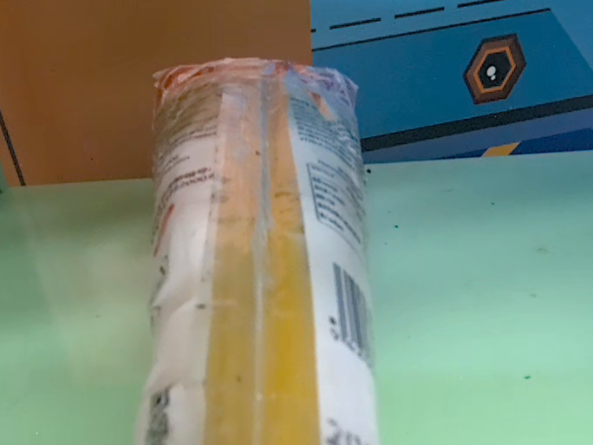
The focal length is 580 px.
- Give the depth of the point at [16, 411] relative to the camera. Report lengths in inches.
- Approximately 6.7 in.
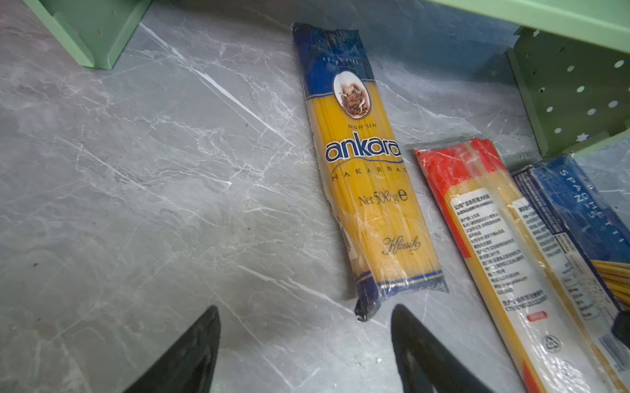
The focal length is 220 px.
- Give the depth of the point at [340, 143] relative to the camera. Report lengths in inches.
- Approximately 7.4 in.
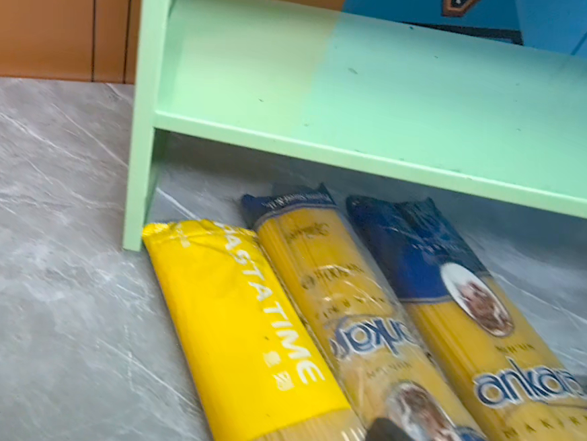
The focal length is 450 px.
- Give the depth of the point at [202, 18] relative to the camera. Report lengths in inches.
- Approximately 13.3 in.
